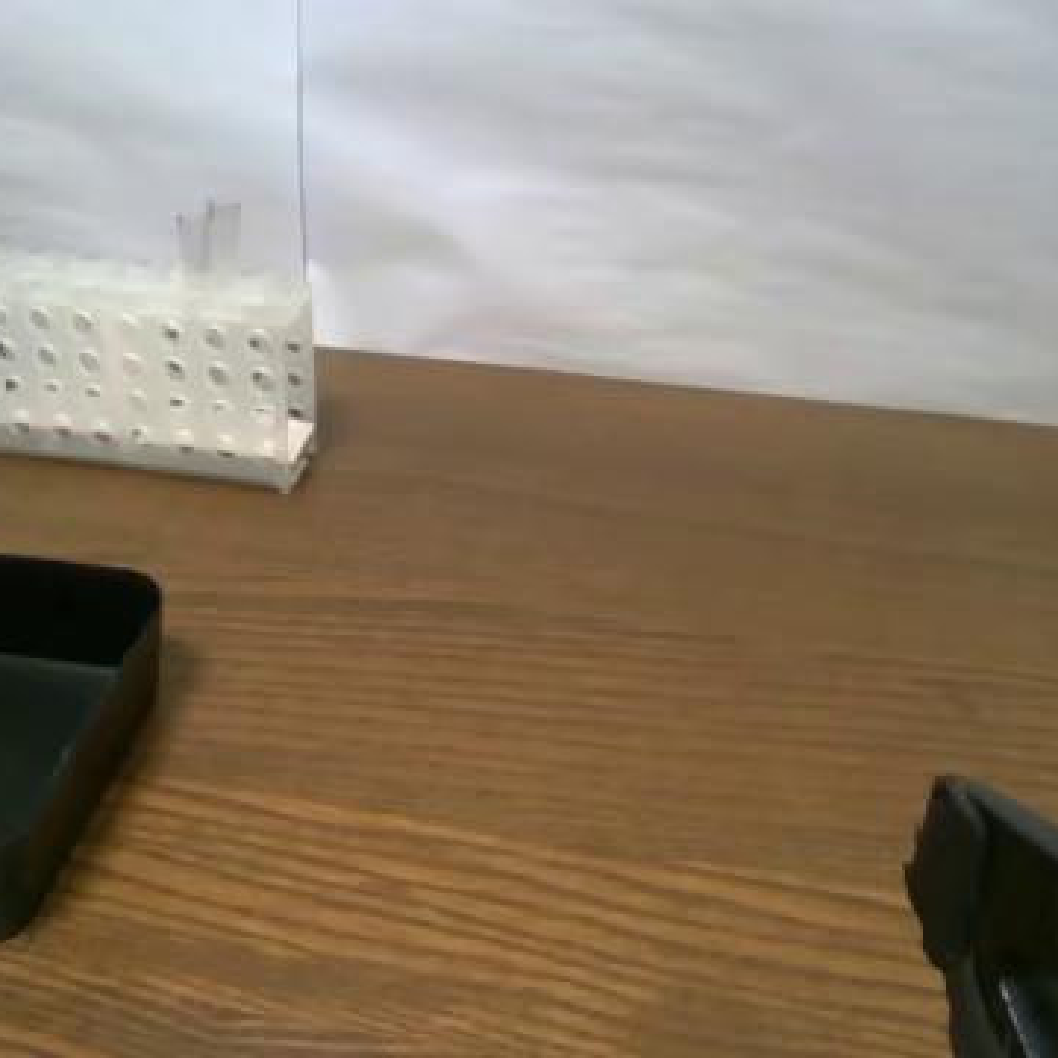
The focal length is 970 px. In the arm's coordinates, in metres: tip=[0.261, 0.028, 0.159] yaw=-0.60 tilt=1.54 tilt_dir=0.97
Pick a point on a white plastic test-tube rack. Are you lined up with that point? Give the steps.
White plastic test-tube rack: at (130, 365)
Where the gripper would land, going straight down: below the picture
Error right in the picture ≈ -0.160 m
Error up in the picture ≈ 0.379 m
Picture right, in the arm's axes = (cos(yaw), sin(yaw)) = (cos(-0.60), sin(-0.60)) = (0.825, -0.565)
Picture up, in the arm's axes = (-sin(yaw), cos(yaw)) = (0.565, 0.825)
Move = error right × picture right + error up × picture up = -0.160 × (0.825, -0.565) + 0.379 × (0.565, 0.825) = (0.082, 0.403) m
Goal = tip + move = (0.261, 0.028) + (0.082, 0.403) = (0.343, 0.431) m
Distance to move = √(0.082² + 0.403²) = 0.411 m
Lined up (within 0.02 m)? 0.411 ≥ 0.02, so no
